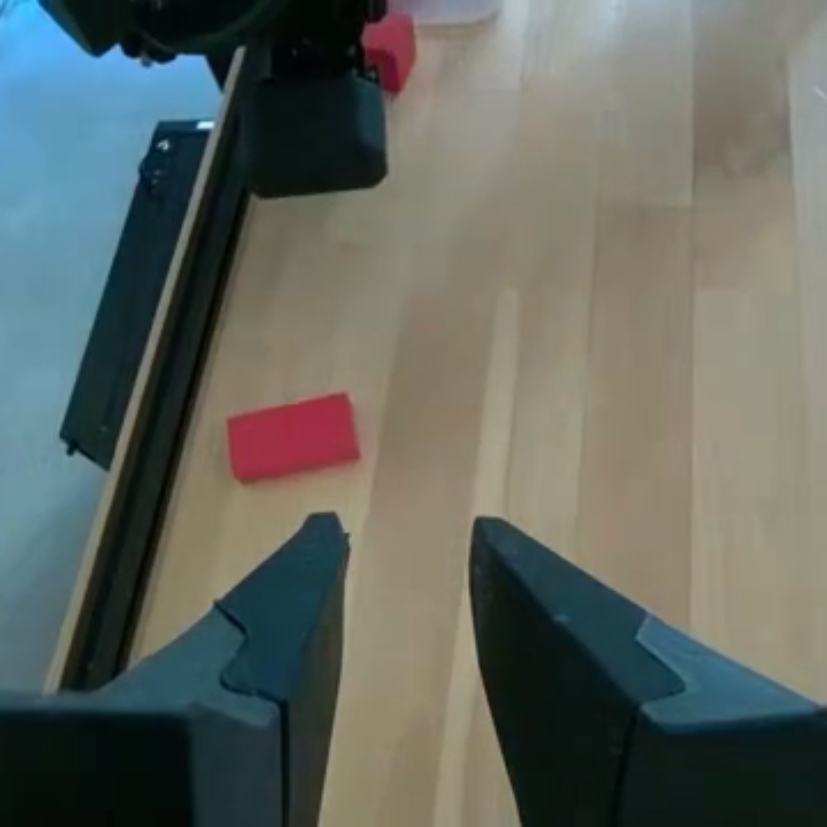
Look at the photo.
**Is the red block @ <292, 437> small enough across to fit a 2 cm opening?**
No.

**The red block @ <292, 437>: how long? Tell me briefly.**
Probably 6.0 cm.

